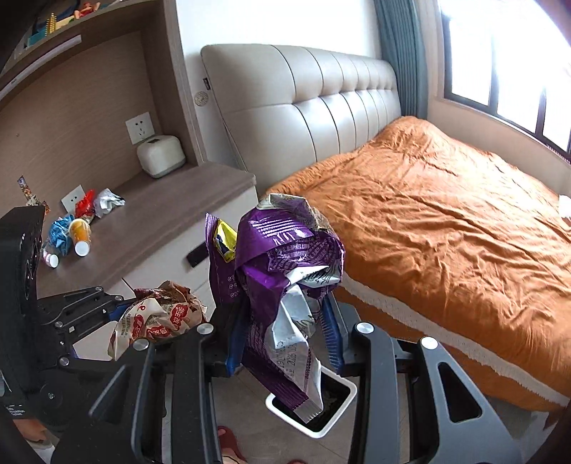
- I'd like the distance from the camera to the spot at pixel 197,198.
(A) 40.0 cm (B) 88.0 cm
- (A)
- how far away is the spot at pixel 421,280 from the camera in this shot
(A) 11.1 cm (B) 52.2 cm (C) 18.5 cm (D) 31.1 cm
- (B)
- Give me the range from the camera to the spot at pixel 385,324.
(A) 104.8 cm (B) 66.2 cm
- (B)
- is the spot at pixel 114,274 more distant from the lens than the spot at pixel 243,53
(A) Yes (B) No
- (B)
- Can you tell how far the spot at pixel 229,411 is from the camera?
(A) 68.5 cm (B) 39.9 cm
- (A)
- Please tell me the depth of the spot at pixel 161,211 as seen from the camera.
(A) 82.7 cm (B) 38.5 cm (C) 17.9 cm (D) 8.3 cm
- (B)
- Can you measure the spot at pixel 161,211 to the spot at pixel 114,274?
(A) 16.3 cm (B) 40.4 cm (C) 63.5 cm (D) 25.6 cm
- (A)
